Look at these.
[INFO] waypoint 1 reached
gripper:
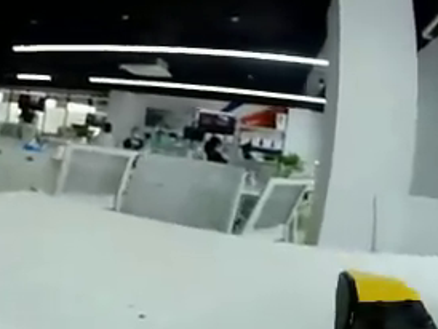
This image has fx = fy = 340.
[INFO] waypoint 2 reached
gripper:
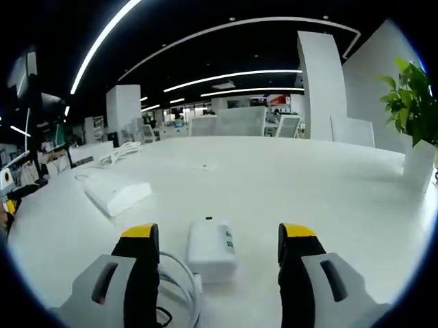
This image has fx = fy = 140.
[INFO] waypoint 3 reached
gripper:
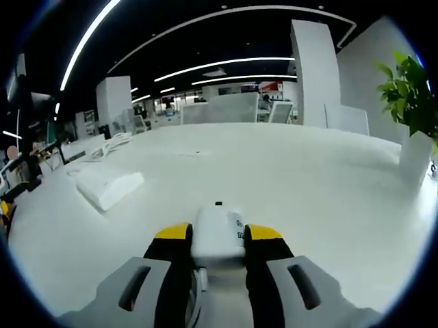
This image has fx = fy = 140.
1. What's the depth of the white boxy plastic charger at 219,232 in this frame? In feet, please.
approx. 0.3 ft
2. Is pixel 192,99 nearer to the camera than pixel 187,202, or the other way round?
pixel 187,202
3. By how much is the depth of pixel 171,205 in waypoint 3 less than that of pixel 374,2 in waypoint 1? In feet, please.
6.9 ft
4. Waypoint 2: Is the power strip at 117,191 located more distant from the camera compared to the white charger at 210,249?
yes
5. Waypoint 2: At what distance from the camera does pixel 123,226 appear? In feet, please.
approx. 0.5 ft
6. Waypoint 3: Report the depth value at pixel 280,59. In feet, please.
approx. 9.9 ft
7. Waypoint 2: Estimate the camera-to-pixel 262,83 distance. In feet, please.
approx. 12.8 ft
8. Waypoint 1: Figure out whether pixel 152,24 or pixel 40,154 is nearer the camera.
pixel 40,154
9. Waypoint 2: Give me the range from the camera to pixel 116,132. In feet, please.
approx. 12.2 ft
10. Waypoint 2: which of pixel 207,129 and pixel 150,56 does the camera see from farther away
pixel 150,56
